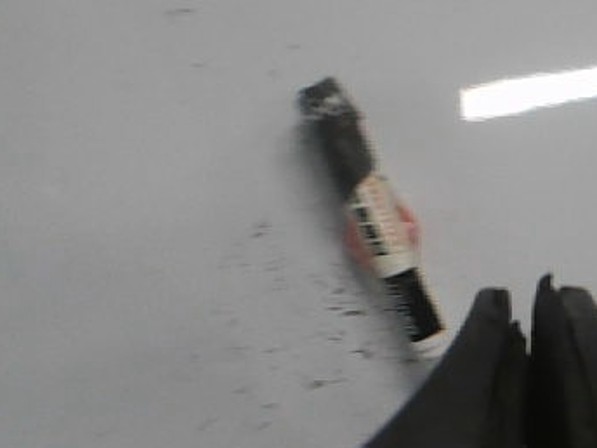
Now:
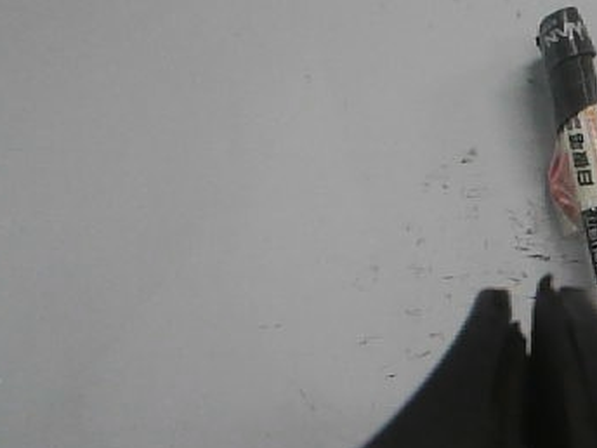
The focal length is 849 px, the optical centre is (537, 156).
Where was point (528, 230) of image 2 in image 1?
[335, 289]
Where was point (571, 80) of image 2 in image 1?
[345, 158]
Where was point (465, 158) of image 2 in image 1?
[258, 231]
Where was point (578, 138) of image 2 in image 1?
[363, 211]
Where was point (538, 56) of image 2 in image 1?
[307, 114]
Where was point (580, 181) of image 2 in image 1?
[374, 252]
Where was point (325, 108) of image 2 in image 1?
[93, 213]
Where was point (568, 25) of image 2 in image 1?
[331, 98]
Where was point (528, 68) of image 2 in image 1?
[297, 129]
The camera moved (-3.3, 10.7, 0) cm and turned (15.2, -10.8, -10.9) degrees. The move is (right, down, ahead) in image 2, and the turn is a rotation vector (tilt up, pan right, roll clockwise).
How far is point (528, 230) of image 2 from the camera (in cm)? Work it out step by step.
Same point in image 1: (335, 289)
Lens distortion: small
With the camera's turn undone = (335, 289) rotated by (-15.2, 10.8, 10.9) degrees = (446, 498)
Disparity in y = 498 - 230 = 268 px
Pixels from centre = 498 - 156 = 342 px
Depth = (focal length × move down - pixels from centre × move ahead) / disparity = (849 × 10.7 - 342 × 0) / 268 = (9084.3 - 0) / 268 = 9084.3 / 268 = 33.9 cm
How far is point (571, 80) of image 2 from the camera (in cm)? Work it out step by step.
Same point in image 1: (345, 158)
Lens distortion: small
With the camera's turn undone = (345, 158) rotated by (-15.2, 10.8, 10.9) degrees = (486, 363)
Disparity in y = 363 - 80 = 283 px
Pixels from centre = 363 - 156 = 207 px
Depth = (focal length × move down - pixels from centre × move ahead) / disparity = (849 × 10.7 - 207 × 0) / 283 = (9084.3 - 0) / 283 = 9084.3 / 283 = 32.1 cm
